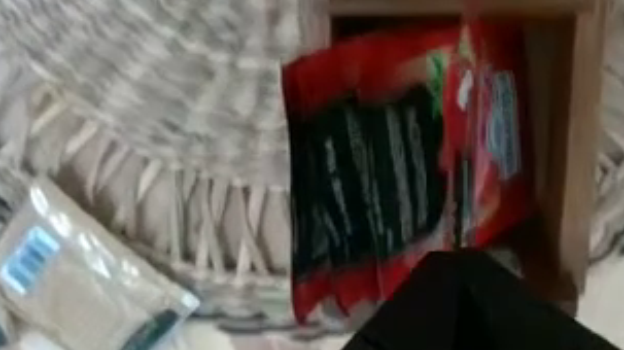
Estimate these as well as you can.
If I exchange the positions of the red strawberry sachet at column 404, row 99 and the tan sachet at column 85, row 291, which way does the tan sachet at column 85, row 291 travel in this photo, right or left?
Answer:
right
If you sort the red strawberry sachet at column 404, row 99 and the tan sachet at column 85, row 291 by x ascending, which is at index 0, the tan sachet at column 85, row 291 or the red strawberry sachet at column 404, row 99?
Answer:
the tan sachet
